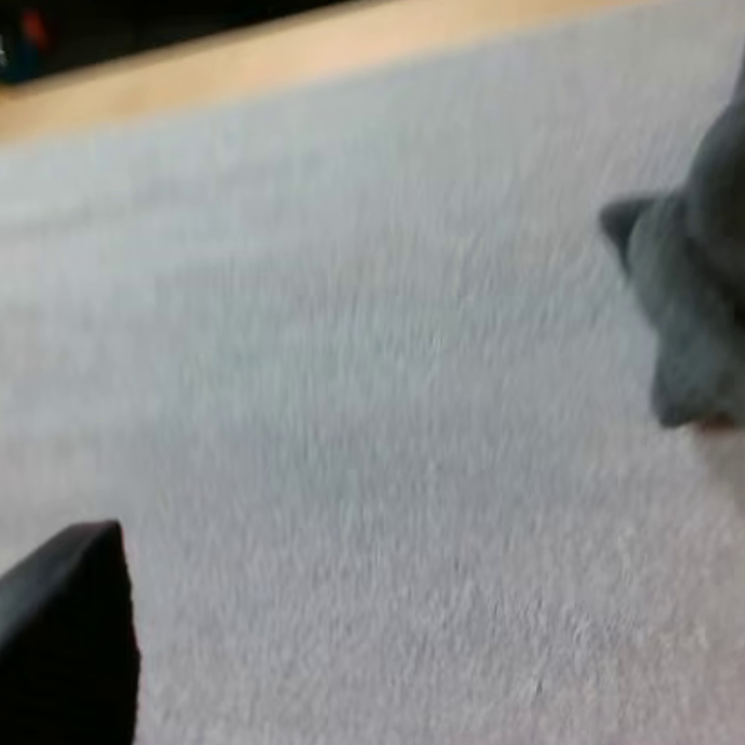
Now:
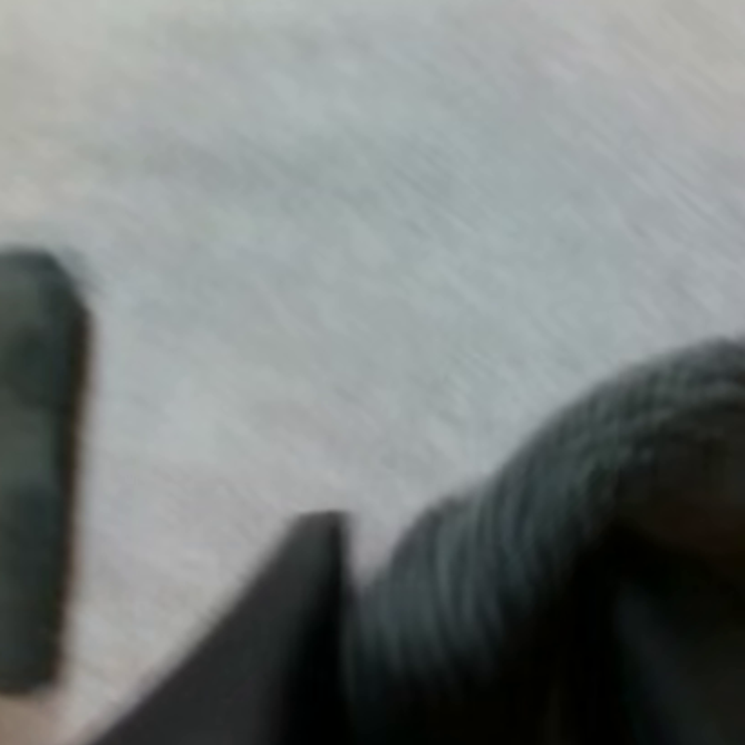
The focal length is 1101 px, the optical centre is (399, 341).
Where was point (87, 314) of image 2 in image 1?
out of view
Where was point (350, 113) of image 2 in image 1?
[79, 486]
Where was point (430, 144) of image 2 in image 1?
[120, 502]
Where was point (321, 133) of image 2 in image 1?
[61, 499]
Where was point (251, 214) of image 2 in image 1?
[12, 550]
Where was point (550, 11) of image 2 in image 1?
[189, 427]
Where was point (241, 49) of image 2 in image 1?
[22, 451]
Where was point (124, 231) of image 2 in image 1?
out of view
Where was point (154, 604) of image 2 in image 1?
out of view
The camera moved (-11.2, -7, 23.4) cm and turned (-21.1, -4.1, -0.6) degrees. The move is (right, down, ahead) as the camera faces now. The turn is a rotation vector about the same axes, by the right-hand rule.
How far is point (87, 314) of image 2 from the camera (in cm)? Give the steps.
Same point in image 1: out of view, so can't triangulate
Estimated depth ~ 39.2 cm
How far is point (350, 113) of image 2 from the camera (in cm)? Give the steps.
Same point in image 1: (79, 486)
Lens distortion: small
Without the rotation = (79, 486) rotated by (21.1, 4.1, 0.6) degrees = (159, 73)
Shift in x = 159 - 350 = -191 px
Pixels from centre = 159 - 399 = -240 px
Depth = (focal length * move right - pixels from centre * move ahead) / shift = (1101 * (-11.2) - (-240) * 23.4) / (-191) = (-12331.2 - (-5616)) / (-191) = -6715.2 / (-191) = 35.2 cm
